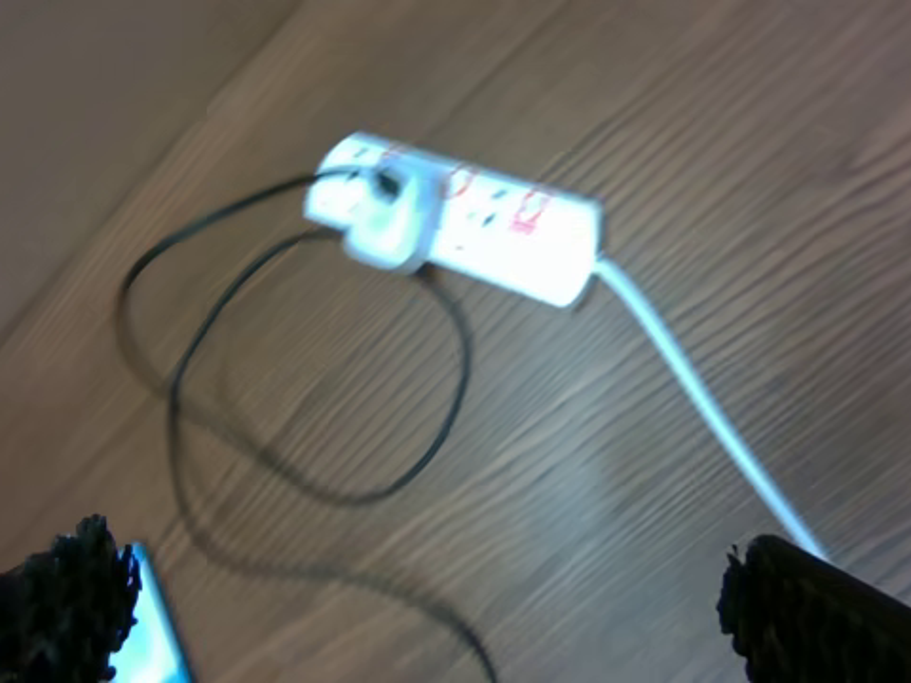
Prompt: Does the TCP fall short of the white plug at (388, 238) after 10 cm along its heading?
Response: Yes.

Prompt: left or right for the white plug at (388, 238)
Tell me briefly.
Response: Left, judging by the image.

